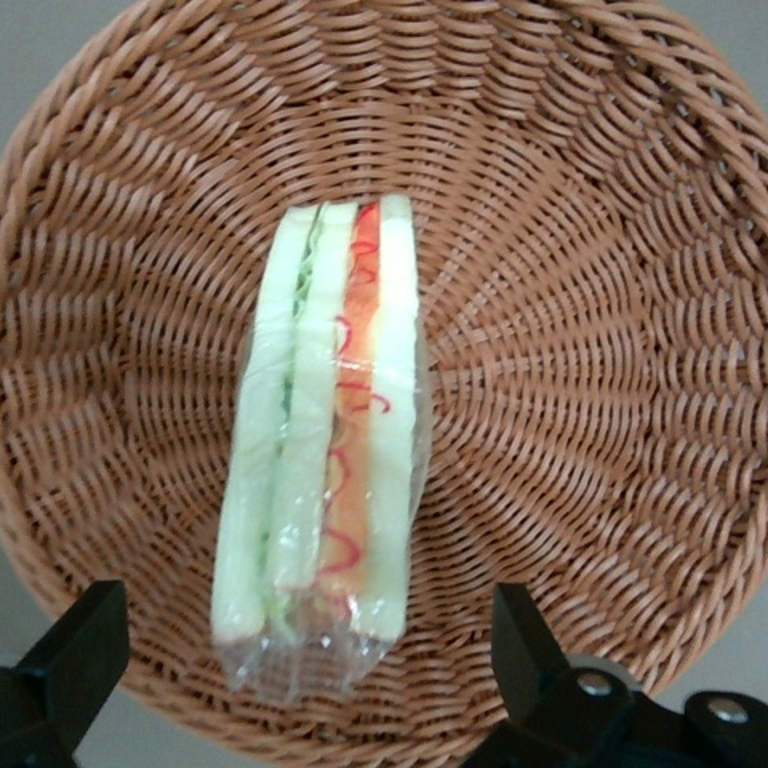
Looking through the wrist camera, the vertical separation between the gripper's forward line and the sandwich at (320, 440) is 1.6 inches up.
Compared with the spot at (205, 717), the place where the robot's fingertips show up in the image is higher.
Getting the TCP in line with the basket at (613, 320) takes 4.4 inches right and 2.6 inches up.
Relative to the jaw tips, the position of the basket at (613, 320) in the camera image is higher.
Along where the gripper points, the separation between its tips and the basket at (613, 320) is 3.7 inches.
